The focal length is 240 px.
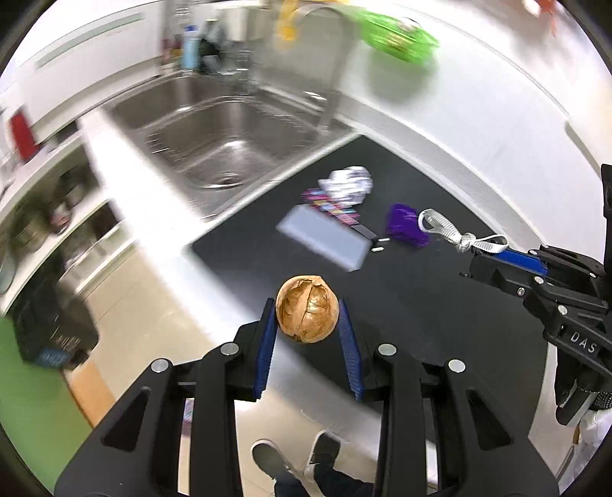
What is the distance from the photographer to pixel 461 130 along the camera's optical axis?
1.236ft

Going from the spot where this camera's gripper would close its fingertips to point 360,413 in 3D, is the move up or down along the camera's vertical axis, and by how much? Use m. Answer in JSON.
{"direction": "down", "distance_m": 0.137}

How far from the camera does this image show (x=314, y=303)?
0.391 feet

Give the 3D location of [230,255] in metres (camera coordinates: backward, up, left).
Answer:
(-0.268, -0.009, 0.089)

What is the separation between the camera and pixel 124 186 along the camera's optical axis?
0.977 ft

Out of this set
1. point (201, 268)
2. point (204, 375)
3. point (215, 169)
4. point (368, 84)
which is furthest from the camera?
point (215, 169)

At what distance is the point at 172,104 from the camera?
67.5cm

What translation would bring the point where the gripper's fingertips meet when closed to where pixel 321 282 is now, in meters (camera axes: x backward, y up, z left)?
(0.007, 0.016, -0.008)

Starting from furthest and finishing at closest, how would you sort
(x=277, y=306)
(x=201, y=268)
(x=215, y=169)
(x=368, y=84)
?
(x=215, y=169) → (x=368, y=84) → (x=201, y=268) → (x=277, y=306)

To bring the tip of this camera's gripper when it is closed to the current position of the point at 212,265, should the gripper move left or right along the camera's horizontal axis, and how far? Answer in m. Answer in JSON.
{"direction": "left", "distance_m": 0.108}

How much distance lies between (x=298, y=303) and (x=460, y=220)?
0.421 metres

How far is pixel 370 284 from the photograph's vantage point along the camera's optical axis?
0.280 metres

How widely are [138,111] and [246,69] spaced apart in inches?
17.99

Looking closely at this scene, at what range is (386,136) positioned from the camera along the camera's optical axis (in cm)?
49.7

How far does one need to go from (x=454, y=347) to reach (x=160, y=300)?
108.9 cm

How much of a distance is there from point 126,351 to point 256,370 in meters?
1.132

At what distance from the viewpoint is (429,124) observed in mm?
419

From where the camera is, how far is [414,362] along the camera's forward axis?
2.71 inches

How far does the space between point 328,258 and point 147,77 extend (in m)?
0.942

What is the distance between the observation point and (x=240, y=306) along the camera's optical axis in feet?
0.782

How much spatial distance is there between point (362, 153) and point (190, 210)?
1.111ft

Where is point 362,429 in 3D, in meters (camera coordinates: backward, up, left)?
(-0.185, -0.188, -0.058)

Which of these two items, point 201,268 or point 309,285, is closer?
point 309,285

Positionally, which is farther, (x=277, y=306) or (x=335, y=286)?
(x=335, y=286)

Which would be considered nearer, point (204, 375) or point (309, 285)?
point (204, 375)

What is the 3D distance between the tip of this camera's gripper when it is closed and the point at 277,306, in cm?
2.1

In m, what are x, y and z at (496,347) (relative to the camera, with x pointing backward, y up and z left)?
(-0.254, -0.157, -0.300)
